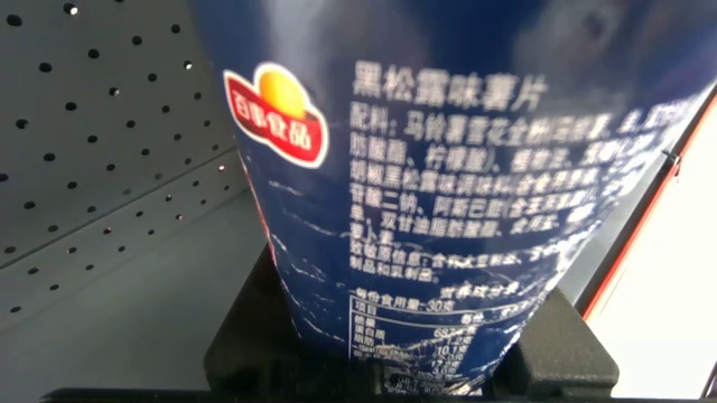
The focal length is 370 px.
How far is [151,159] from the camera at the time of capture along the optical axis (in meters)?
0.27

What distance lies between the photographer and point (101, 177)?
0.25m

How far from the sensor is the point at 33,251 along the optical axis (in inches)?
9.60

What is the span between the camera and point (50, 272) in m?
0.26

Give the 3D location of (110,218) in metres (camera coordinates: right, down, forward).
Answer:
(-0.182, 0.009, 0.268)

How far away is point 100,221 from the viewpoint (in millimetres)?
263

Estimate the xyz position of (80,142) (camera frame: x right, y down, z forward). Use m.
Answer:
(-0.175, -0.040, 0.229)

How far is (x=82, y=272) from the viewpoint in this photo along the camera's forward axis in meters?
0.27

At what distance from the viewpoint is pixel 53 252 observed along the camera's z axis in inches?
9.90

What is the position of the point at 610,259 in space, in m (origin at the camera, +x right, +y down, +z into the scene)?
(0.242, 0.051, 0.349)

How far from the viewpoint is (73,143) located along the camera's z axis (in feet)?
0.74

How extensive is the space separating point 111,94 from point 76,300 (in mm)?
162

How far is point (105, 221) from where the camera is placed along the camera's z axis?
26.7cm
